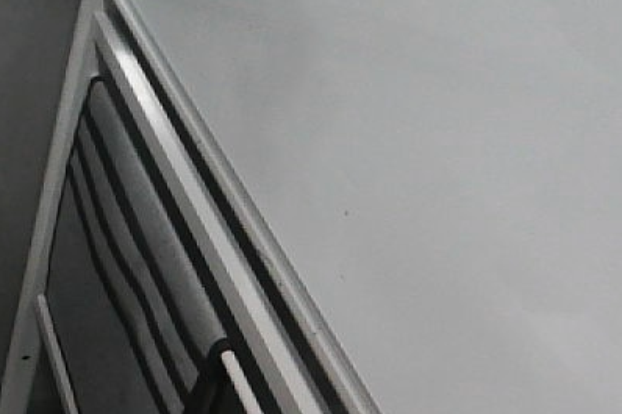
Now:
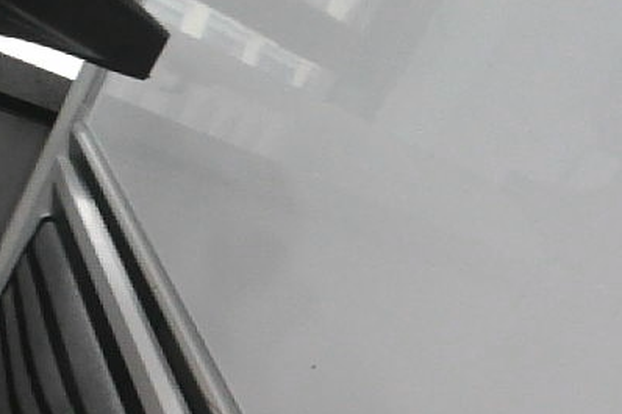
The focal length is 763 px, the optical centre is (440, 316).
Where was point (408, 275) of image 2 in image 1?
[425, 116]
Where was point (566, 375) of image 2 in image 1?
[575, 211]
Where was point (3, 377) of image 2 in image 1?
[85, 237]
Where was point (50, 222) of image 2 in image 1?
[100, 82]
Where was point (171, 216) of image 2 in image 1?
[204, 67]
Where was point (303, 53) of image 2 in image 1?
out of view
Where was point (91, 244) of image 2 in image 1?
[138, 102]
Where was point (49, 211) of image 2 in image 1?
[96, 71]
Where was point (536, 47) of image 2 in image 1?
out of view
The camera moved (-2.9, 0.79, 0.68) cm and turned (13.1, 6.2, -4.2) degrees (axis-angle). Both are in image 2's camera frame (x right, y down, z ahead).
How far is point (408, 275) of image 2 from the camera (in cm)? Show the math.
Same point in image 1: (425, 116)
Lens distortion: small
With the camera's turn undone = (425, 116) rotated by (-13.1, -6.2, 4.2) degrees = (352, 291)
Disparity in x = 352 - 408 = -56 px
Pixels from centre = 352 - 440 = -88 px
Depth = (focal length * move right - pixels from centre * move ahead) / disparity = (763 * (-2.9) - (-88) * 0.68) / (-56) = (-2212.7 - (-59.84)) / (-56) = -2152.86 / (-56) = 38.4 cm
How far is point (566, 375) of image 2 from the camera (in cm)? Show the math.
Same point in image 1: (575, 211)
Lens distortion: small
With the camera's turn undone = (575, 211) rotated by (-13.1, -6.2, 4.2) degrees = (491, 394)
Disparity in x = 491 - 566 = -75 px
Pixels from centre = 491 - 440 = 51 px
Depth = (focal length * move right - pixels from centre * move ahead) / disparity = (763 * (-2.9) - 51 * 0.68) / (-75) = (-2212.7 - 34.68) / (-75) = -2247.38 / (-75) = 30.0 cm
